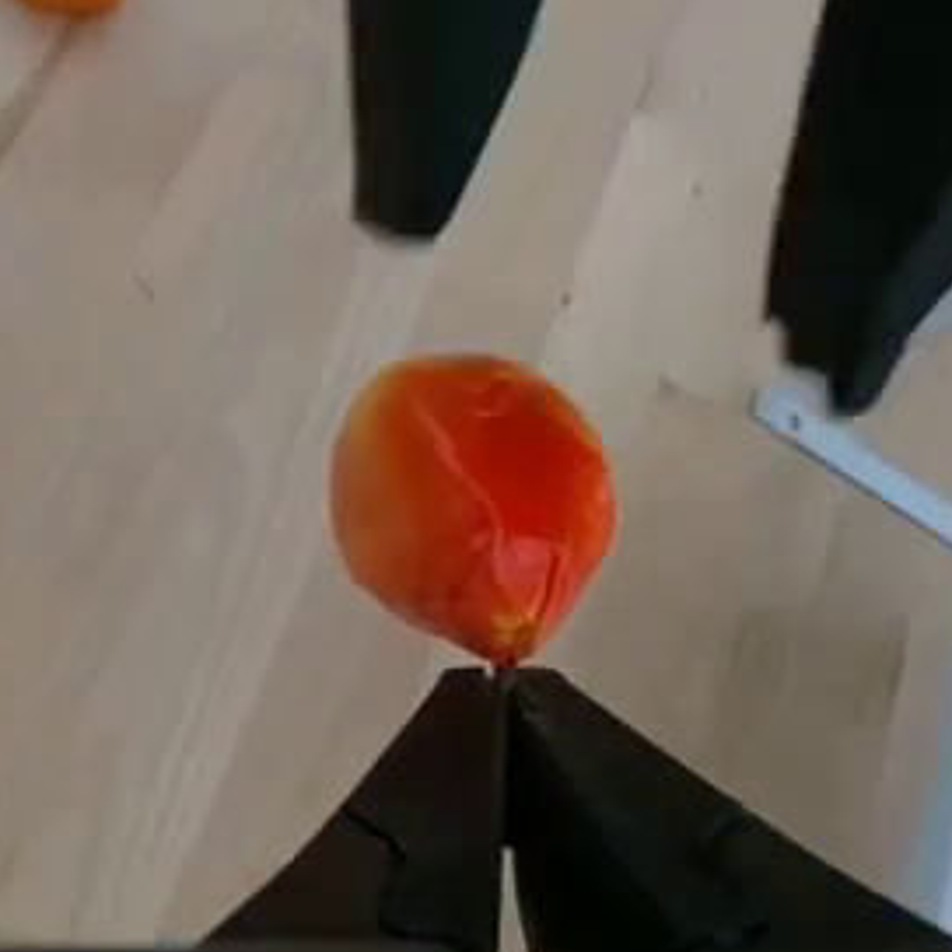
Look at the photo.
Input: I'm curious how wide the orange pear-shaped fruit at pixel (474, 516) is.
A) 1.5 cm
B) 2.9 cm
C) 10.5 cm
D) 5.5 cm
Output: B
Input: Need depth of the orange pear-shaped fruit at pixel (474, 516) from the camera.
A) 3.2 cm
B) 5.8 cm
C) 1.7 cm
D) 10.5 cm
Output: D
